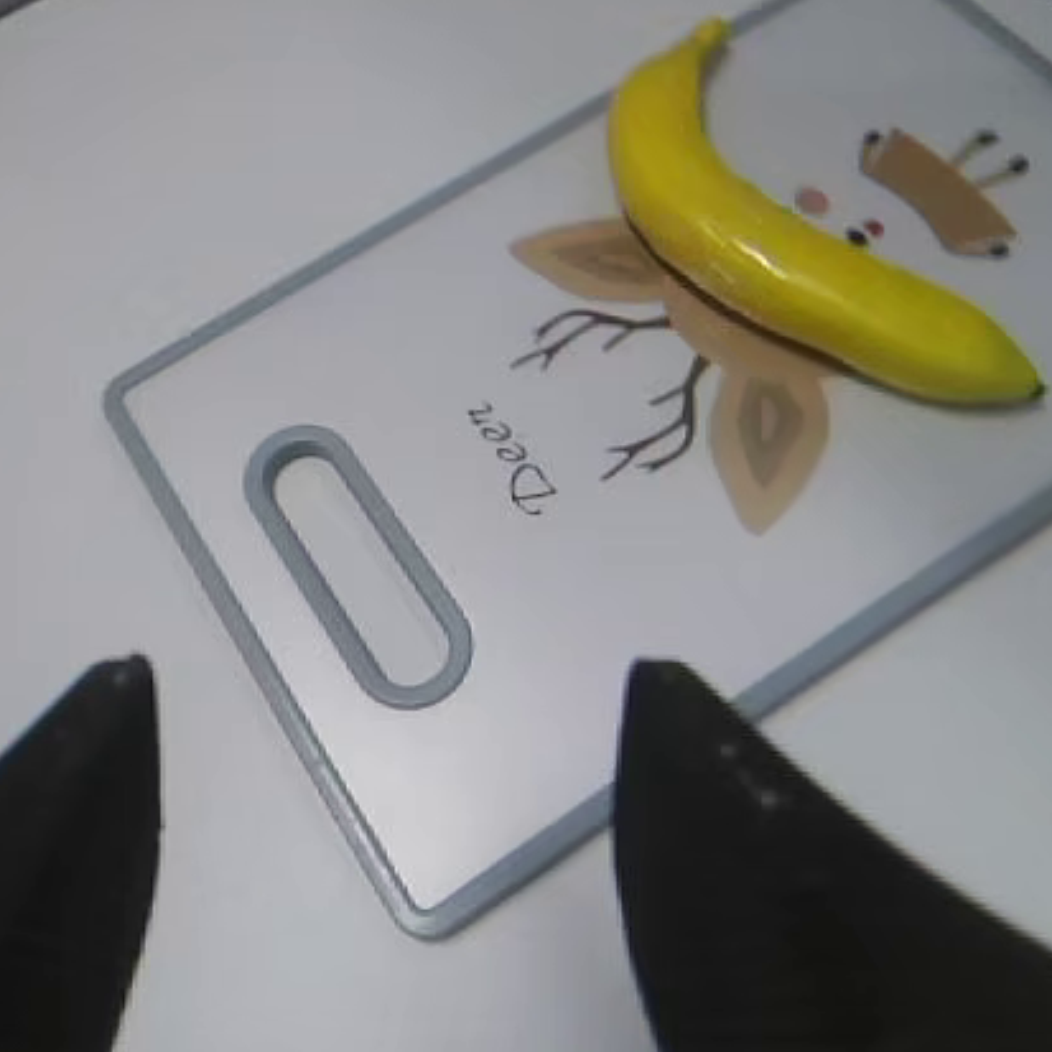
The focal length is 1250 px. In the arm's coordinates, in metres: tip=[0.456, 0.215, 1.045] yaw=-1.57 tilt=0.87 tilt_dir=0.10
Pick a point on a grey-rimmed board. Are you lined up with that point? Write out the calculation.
Grey-rimmed board: at (464, 778)
Going straight down, the gripper lands at: (480, 1001)
Offset right in the picture ~ -0.002 m
Offset up in the picture ~ 0.060 m
Picture right, in the arm's axes = (cos(yaw), sin(yaw)) = (cos(-1.57), sin(-1.57)) = (0.001, -1.000)
Picture up, in the arm's axes = (-sin(yaw), cos(yaw)) = (1.000, 0.001)
Move = offset right * picture right + offset up * picture up = -0.002 * (0.001, -1.000) + 0.060 * (1.000, 0.001) = (0.060, 0.002) m
New position = tip + move = (0.456, 0.215) + (0.060, 0.002) = (0.516, 0.217) m
Length of the move = sqrt(0.060**2 + 0.002**2) = 0.060 m
Lined up (within 0.02 m)? 0.060 >= 0.02, so no
